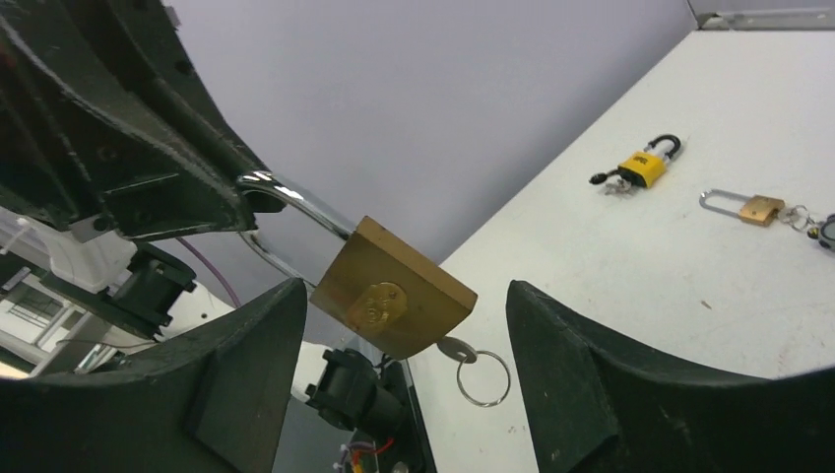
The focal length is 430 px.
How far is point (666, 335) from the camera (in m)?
0.420
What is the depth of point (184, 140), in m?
0.167
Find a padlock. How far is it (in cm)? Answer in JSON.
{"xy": [760, 209], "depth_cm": 42.3}
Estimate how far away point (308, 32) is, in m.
0.632
